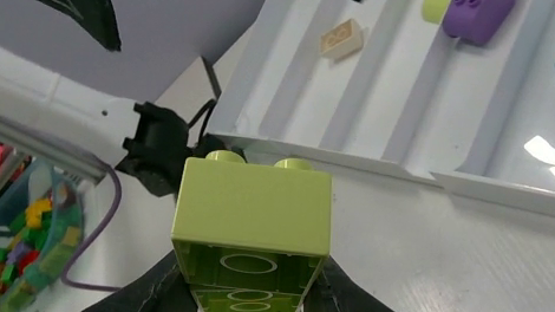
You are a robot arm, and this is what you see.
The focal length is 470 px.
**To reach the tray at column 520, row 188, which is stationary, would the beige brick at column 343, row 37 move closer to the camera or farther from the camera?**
closer

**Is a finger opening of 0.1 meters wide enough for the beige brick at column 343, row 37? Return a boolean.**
true

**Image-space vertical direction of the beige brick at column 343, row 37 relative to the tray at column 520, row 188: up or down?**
up

